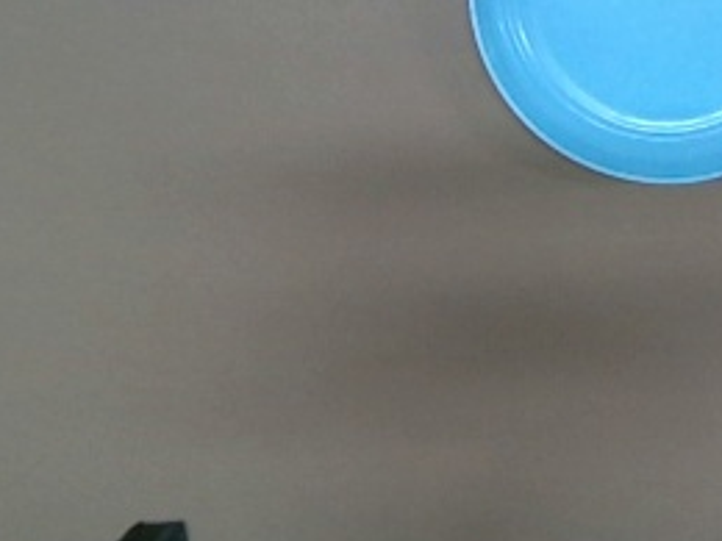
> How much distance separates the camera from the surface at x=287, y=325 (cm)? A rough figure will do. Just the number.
61
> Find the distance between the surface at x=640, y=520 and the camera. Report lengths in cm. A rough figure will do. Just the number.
61
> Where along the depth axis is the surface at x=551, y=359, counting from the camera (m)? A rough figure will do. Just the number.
0.59
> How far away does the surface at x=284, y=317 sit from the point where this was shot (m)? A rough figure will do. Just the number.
0.61
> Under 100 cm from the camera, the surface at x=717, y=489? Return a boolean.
True
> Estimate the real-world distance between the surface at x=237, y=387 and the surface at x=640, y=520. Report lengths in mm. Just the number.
238
